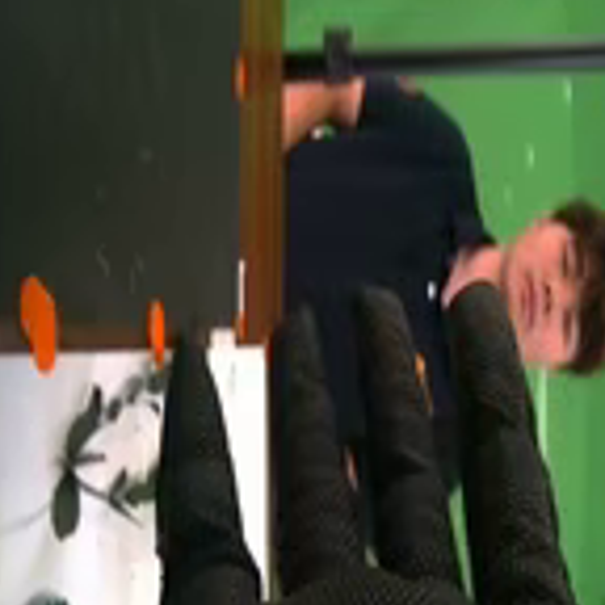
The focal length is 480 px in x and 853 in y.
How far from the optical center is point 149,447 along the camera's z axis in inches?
10.48

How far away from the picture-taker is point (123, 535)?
24.4 centimetres

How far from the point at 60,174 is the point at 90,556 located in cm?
9.3

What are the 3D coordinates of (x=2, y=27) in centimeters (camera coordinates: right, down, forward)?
(-10.3, -5.3, 18.2)

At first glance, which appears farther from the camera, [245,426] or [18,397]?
[245,426]

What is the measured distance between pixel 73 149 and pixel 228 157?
17.2 cm

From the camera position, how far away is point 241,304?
1.317 feet

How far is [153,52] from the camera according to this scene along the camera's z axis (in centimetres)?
27.6

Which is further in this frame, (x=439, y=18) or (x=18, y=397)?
(x=439, y=18)

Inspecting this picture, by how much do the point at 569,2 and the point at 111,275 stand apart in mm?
1442

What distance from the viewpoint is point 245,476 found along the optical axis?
1.328 feet

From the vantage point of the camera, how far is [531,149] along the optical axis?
129.5 centimetres

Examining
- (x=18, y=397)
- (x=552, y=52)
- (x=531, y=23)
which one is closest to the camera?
(x=18, y=397)

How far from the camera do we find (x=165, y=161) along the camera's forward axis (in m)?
0.29

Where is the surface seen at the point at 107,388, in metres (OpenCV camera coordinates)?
(-0.089, 0.023, 0.233)

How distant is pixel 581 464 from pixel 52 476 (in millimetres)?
1390

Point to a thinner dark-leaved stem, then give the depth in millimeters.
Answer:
[69,506], 208 millimeters

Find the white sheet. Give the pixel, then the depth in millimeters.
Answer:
(23, 548), 186 millimeters

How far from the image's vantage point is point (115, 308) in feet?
0.79
